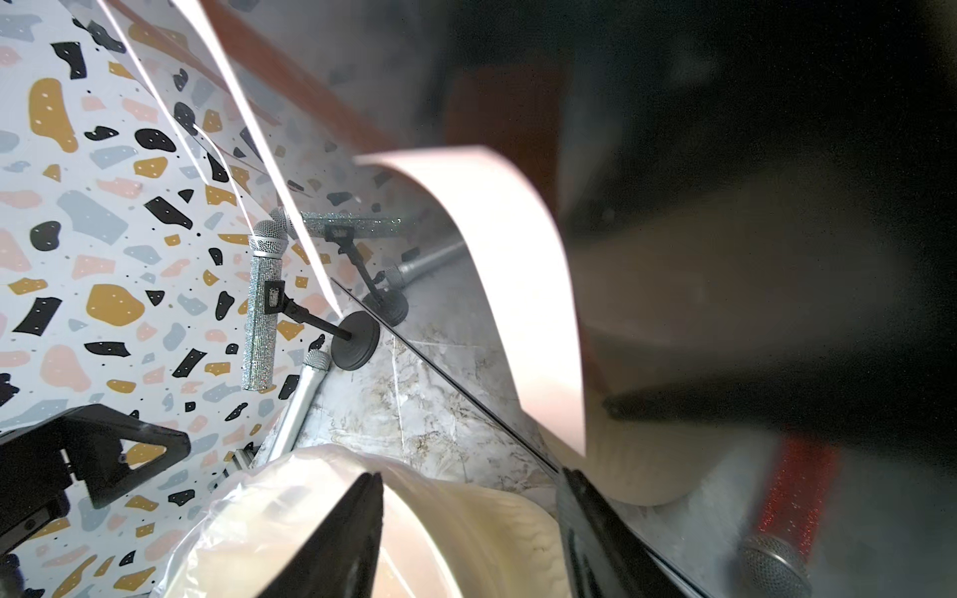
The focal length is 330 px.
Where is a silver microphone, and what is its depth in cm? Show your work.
Pixel: (267, 239)
Edge pixels: (261, 389), (269, 220)
Span in pixels = √((269 − 261)² + (389 − 220)²) = 169 px
Physical span ≈ 23.4 cm
Depth = focal length × physical span ÷ span in pixels = 330 × 23.4 ÷ 169 = 45.7 cm
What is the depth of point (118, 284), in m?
0.50
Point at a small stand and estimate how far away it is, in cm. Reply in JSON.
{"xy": [357, 335], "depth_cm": 65.6}
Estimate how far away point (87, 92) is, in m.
0.43
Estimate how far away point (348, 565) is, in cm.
7.2
